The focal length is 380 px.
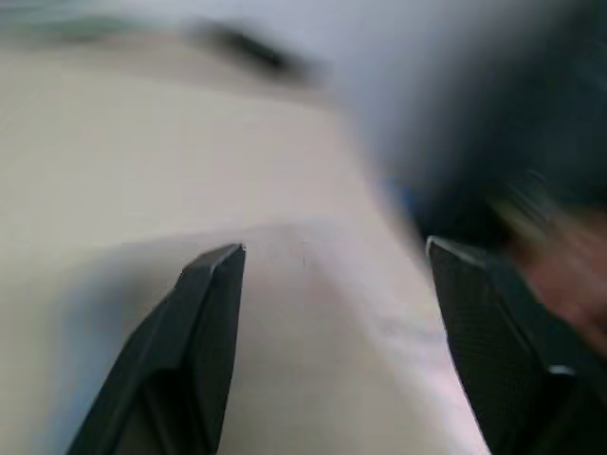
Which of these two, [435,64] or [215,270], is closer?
[215,270]

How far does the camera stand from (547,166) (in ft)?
2.79

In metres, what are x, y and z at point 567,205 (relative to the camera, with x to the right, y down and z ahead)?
(0.619, -0.051, 0.852)

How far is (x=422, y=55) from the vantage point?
855 mm

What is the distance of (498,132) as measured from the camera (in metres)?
0.88

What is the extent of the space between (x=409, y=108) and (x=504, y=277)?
0.95m

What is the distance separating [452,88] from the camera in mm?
935

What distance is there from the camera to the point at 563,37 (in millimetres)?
809

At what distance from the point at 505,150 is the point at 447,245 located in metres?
0.92

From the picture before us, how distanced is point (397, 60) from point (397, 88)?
0.07 m

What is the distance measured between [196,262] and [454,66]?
3.245 feet

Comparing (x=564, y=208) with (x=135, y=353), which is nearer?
(x=135, y=353)

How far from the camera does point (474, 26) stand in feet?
2.78

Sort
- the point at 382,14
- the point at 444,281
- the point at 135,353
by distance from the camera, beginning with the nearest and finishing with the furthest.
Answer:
the point at 135,353 → the point at 444,281 → the point at 382,14

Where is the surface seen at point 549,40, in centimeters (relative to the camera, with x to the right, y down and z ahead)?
(55.3, -41.3, 81.5)

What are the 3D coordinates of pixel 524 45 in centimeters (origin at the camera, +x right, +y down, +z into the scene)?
(50.9, -41.3, 83.6)

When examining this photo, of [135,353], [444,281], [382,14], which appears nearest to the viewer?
[135,353]

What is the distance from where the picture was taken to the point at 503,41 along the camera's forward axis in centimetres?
89.1

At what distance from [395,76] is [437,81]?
0.12m

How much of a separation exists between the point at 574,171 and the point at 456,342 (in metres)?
0.98

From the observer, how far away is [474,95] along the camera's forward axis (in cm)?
96.8

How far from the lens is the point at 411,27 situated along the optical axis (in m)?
0.81
